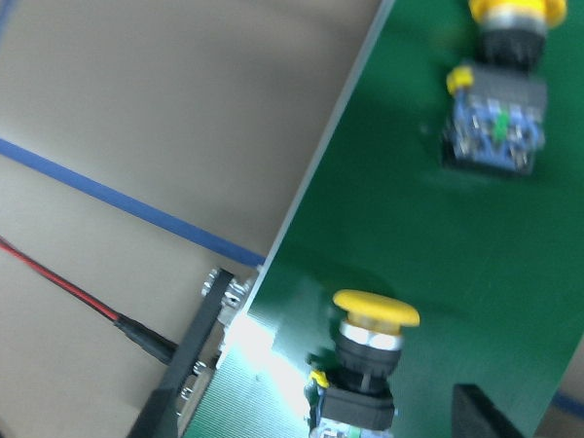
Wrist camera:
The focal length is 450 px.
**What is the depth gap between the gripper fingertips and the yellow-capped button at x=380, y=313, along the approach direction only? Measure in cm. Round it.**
In the gripper's forward direction, the gap from the tips to the yellow-capped button at x=380, y=313 measures 5 centimetres.

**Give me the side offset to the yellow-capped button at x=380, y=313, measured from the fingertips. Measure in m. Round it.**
The side offset from the fingertips to the yellow-capped button at x=380, y=313 works out to 0.04 metres right.

